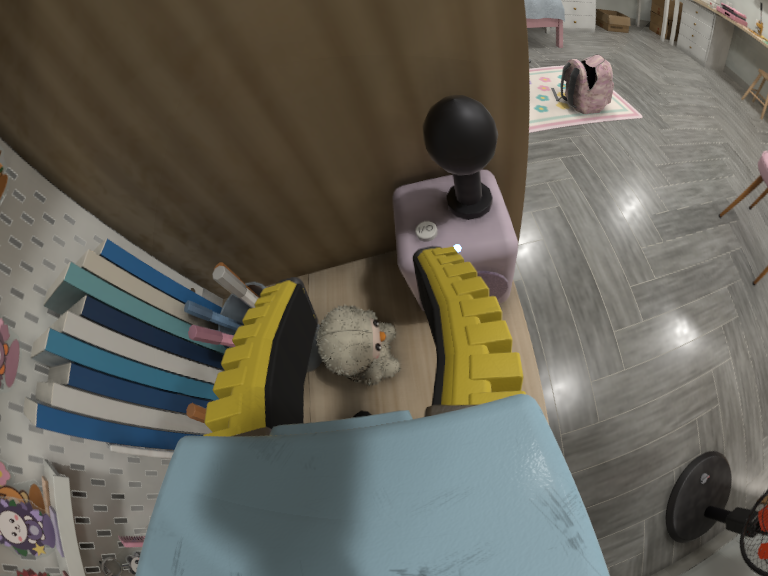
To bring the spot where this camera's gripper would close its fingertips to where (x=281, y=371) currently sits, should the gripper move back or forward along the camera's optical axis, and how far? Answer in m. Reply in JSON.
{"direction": "back", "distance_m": 0.047}

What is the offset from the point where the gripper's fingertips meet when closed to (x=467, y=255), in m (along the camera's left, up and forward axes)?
(-0.076, 0.028, 0.086)

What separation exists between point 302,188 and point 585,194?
1.359m

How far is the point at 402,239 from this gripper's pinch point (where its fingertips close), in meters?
0.118

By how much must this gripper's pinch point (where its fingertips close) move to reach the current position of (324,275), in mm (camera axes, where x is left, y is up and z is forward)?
(74, 21, 275)

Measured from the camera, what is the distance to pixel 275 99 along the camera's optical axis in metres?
0.188

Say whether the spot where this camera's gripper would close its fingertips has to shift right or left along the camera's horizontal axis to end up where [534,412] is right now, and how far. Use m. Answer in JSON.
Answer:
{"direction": "right", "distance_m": 0.036}

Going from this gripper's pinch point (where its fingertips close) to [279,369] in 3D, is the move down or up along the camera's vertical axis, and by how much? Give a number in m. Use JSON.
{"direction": "down", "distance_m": 0.024}

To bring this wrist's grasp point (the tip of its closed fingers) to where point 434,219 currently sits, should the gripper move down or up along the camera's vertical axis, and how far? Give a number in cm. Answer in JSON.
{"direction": "up", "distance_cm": 6.1}

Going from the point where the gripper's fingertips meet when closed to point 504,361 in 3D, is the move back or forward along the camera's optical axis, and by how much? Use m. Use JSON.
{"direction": "back", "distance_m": 0.073}

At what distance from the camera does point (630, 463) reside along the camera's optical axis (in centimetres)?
64.4

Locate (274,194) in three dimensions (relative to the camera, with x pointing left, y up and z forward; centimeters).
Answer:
(11.2, 9.6, 28.0)

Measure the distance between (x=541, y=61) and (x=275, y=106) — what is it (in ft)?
8.570

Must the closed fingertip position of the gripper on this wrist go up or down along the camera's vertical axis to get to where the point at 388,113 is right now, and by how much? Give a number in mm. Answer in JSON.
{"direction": "up", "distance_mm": 146}

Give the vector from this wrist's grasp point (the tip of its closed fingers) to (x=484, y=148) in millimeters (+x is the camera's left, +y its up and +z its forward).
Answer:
(-72, 89, 22)

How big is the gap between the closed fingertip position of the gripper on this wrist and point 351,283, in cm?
25.7

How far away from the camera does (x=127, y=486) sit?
0.187 m

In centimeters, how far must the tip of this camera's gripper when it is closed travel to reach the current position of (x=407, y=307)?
22.0

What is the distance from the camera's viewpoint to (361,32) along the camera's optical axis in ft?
0.491

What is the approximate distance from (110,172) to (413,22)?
1.031ft
